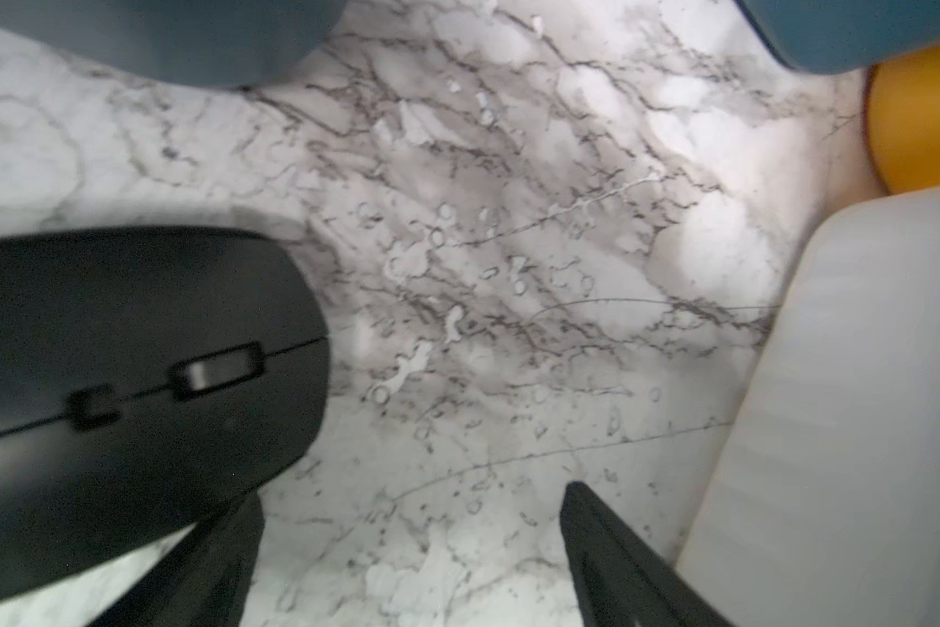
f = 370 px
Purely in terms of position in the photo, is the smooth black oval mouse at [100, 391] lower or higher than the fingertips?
The smooth black oval mouse at [100, 391] is higher in the photo.
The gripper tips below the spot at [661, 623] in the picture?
No.
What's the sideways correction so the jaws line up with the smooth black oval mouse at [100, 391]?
Close to 2.3 in left.
